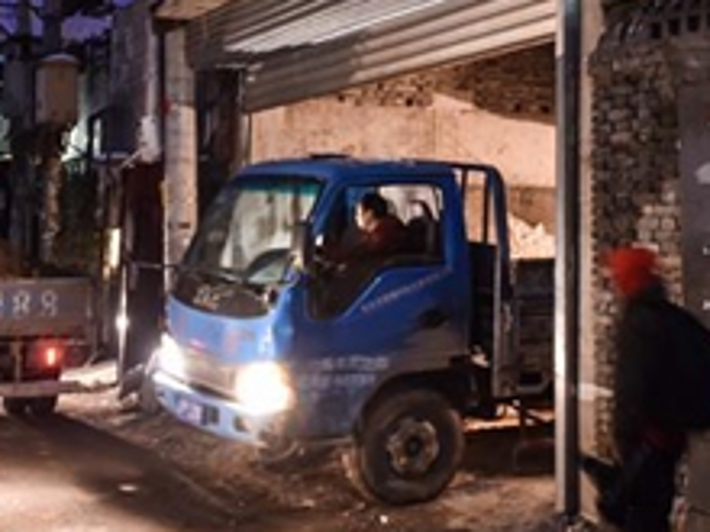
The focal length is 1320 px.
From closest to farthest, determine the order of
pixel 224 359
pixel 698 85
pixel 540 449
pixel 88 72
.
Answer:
pixel 698 85 → pixel 224 359 → pixel 540 449 → pixel 88 72

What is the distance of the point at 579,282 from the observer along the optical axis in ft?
31.0

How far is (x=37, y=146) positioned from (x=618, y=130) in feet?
52.8

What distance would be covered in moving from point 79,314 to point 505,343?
193 inches

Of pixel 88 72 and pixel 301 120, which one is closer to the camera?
pixel 301 120

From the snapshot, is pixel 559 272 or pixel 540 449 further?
pixel 540 449

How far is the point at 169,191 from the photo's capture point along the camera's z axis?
14.7 m

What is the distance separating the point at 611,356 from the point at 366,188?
223 cm

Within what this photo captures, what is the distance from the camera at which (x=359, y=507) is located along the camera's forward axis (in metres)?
9.85

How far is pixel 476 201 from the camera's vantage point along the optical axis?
41.0 feet

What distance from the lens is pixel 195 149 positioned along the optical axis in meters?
15.3

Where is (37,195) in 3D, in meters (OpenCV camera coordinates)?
(-5.45, -1.29, 23.77)

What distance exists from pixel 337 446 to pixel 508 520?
1.36 m

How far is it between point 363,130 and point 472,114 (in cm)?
133

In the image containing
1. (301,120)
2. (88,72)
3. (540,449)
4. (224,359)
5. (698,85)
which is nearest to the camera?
(698,85)

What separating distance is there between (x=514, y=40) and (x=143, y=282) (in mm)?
7092

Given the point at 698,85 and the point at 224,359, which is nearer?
the point at 698,85

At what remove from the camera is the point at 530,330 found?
10.6m

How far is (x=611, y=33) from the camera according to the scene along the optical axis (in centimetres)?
897

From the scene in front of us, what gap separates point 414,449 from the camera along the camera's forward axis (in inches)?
393

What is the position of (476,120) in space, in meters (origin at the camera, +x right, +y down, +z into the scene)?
(1.43, -1.71, 15.45)

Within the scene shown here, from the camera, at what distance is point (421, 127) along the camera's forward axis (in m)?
15.3

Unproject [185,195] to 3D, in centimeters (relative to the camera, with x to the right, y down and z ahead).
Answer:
(-181, -79, 1467)
